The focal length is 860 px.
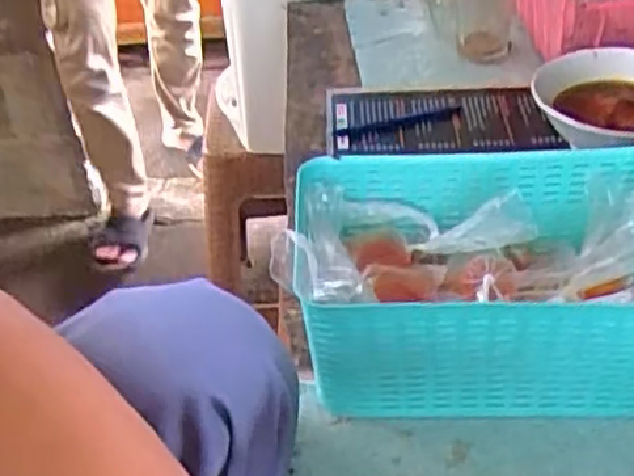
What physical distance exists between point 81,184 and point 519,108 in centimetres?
126.1

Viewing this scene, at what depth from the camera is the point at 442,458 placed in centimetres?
56.2

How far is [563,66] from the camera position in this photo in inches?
34.73

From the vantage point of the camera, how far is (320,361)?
0.558 m

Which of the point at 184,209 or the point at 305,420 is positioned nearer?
the point at 305,420

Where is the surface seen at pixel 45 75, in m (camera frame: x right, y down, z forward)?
(-0.547, -0.326, 1.731)

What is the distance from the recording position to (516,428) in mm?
580

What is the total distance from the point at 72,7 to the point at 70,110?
0.808 ft

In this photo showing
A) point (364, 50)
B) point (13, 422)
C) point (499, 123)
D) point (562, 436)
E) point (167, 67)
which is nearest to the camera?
point (13, 422)

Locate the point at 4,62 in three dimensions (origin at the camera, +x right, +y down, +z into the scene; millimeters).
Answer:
(-628, -352, 1728)

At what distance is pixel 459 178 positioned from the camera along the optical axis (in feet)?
2.118

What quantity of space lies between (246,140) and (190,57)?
2.337 ft

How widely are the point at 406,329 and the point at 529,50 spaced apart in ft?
1.914

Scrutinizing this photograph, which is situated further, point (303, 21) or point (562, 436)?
point (303, 21)

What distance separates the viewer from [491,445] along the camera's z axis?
0.569 m

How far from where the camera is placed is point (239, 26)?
1333 mm

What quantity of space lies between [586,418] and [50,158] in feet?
5.122

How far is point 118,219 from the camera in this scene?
1901 millimetres

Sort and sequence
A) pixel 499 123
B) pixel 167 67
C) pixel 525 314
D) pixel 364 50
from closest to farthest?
pixel 525 314, pixel 499 123, pixel 364 50, pixel 167 67

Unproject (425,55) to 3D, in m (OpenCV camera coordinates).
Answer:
(0.127, -0.214, 1.020)

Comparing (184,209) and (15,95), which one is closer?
(15,95)

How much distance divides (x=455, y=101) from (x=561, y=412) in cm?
44.2

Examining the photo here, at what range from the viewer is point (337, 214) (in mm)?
636
